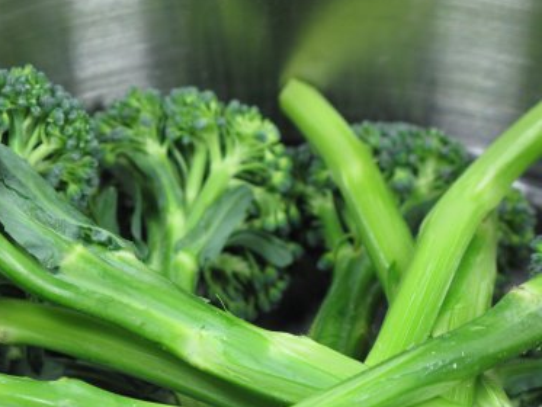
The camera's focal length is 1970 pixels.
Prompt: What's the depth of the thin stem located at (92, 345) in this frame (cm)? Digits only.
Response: 40.5

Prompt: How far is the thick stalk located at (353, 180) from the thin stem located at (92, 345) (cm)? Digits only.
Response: 8.4

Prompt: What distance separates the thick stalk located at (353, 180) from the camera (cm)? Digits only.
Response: 45.2

